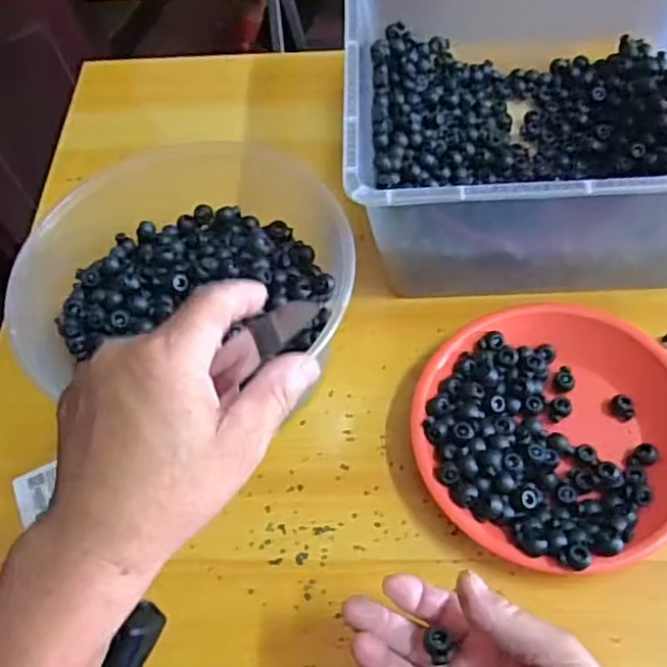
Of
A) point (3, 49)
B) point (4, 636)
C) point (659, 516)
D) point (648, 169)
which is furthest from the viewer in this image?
point (3, 49)

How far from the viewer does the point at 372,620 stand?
0.356 metres

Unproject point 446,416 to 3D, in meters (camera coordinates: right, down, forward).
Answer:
(0.079, 0.058, 0.467)

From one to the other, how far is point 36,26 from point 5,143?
14.4cm

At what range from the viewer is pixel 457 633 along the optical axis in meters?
0.362

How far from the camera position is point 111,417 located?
0.284m

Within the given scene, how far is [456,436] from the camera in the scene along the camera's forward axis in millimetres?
453

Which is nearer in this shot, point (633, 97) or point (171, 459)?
point (171, 459)

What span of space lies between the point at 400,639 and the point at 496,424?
0.165 meters

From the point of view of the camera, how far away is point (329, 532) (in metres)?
0.462

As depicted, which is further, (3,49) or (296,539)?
(3,49)

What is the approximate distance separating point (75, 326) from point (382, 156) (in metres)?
0.264

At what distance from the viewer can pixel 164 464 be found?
278mm

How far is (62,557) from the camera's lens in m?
0.273

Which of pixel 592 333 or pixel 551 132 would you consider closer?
pixel 592 333

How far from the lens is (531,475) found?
1.467 ft

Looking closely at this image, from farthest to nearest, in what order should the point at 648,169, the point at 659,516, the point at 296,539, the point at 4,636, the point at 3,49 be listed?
1. the point at 3,49
2. the point at 648,169
3. the point at 296,539
4. the point at 659,516
5. the point at 4,636

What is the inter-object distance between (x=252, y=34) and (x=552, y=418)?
3.522 ft

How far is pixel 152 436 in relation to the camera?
0.915 feet

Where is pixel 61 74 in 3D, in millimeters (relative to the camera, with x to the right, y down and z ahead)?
(-302, -288, 801)

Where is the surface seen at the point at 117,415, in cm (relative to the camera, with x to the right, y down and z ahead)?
(-8.8, 3.4, 28.2)

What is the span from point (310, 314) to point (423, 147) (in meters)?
0.185

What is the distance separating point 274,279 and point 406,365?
0.119m
